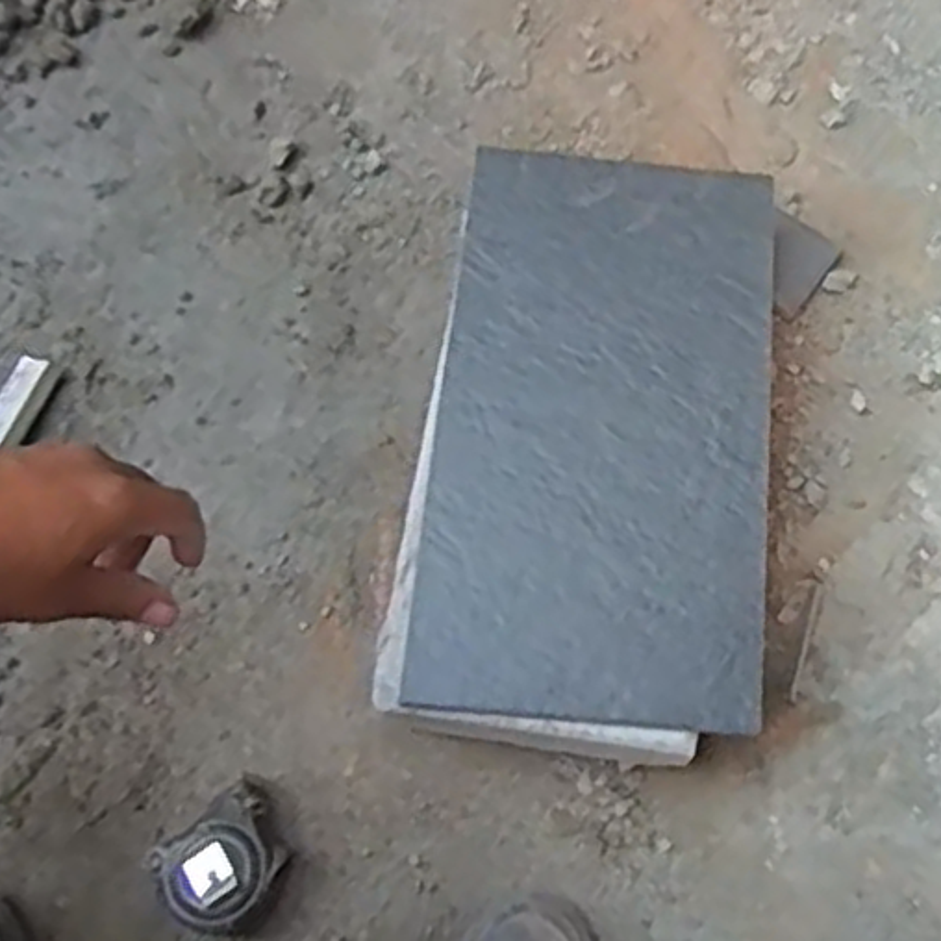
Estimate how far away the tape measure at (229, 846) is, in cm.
72.7
